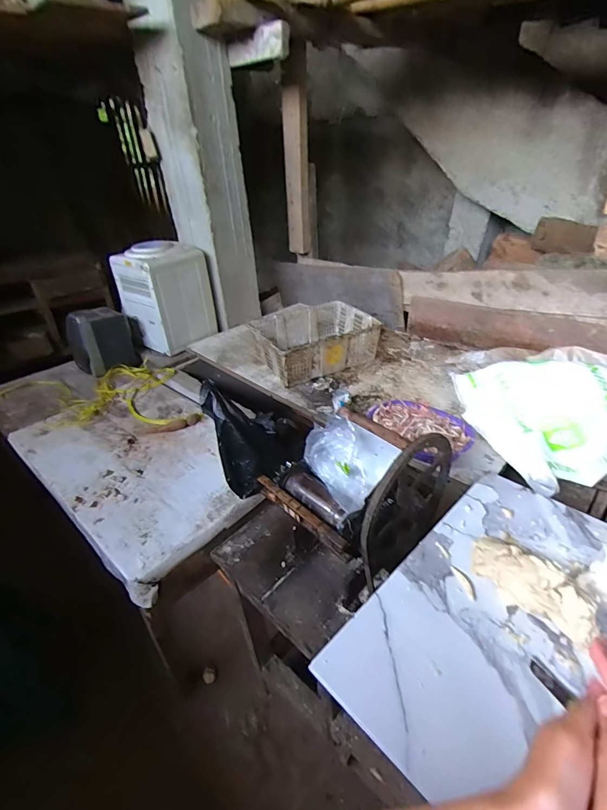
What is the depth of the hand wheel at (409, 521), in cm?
72.0
